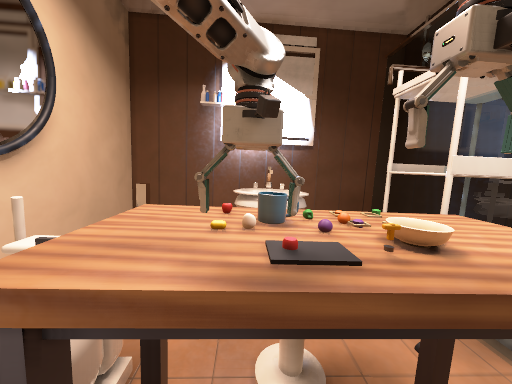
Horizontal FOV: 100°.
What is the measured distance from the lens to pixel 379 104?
8.015 feet

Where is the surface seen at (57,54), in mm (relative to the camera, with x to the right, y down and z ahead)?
(-1306, -905, 1407)

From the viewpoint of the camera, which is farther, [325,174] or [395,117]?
[325,174]

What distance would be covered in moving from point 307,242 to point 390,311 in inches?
6.84

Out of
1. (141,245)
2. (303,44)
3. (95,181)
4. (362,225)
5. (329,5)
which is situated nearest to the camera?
(141,245)

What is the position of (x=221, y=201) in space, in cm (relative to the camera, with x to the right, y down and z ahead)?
(-40.0, 11.0, 248.1)

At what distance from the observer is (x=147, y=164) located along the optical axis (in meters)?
2.39

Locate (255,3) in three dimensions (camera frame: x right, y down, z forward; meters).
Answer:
(-0.005, -1.775, 2.013)

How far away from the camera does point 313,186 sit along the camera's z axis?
2516 mm

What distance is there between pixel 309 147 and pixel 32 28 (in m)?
2.29

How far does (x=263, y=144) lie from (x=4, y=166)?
5.061 feet

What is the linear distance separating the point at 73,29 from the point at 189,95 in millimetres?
993

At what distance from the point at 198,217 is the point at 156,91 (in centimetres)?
223.4

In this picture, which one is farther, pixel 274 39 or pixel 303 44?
pixel 303 44

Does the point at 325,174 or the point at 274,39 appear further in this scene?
the point at 325,174

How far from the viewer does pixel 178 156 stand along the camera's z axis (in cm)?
239.5

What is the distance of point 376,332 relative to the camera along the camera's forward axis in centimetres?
32.5

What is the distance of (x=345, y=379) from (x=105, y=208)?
85.01 inches

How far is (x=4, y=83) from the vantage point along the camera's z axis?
1.08 metres

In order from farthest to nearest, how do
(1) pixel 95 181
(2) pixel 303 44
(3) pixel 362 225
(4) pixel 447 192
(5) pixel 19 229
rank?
(2) pixel 303 44, (1) pixel 95 181, (4) pixel 447 192, (5) pixel 19 229, (3) pixel 362 225

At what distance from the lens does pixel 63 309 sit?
0.25 meters

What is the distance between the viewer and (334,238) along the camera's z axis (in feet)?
1.59

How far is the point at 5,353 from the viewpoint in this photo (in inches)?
10.73
